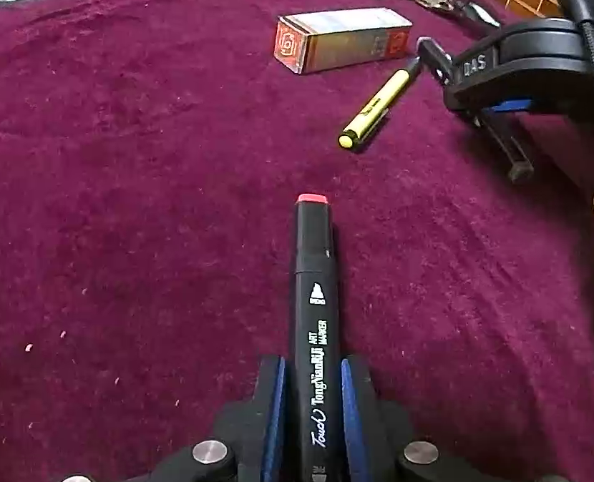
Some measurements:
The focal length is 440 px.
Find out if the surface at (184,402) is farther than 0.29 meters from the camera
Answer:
No.
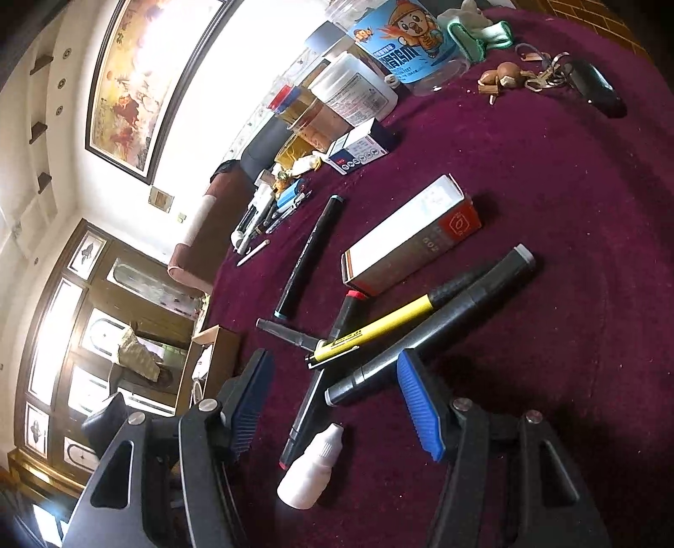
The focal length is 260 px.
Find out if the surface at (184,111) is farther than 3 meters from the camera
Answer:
No.
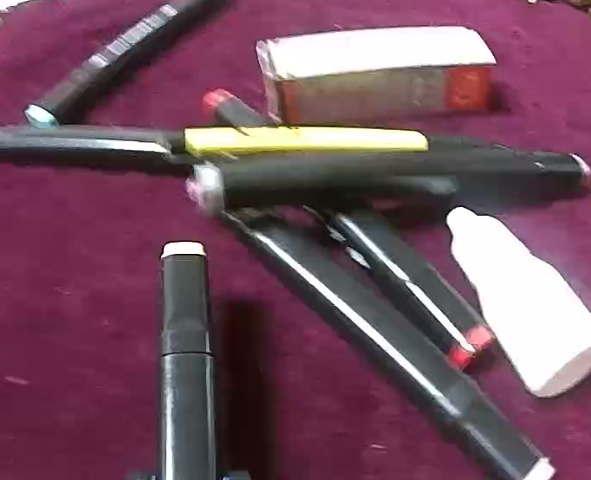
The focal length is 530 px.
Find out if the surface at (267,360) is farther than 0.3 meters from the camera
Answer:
No.
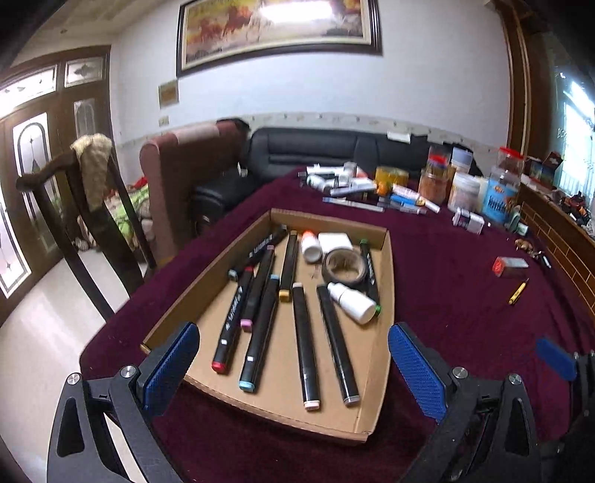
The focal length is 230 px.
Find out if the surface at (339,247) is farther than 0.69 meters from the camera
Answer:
No.
